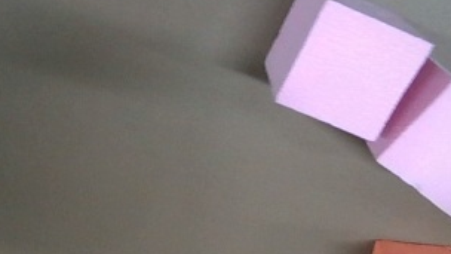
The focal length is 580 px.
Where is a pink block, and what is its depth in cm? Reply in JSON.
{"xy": [343, 60], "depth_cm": 29.0}
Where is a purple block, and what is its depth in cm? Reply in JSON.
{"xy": [448, 144], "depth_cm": 30.5}
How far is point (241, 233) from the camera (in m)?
0.406
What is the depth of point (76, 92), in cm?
37.9
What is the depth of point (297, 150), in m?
0.379
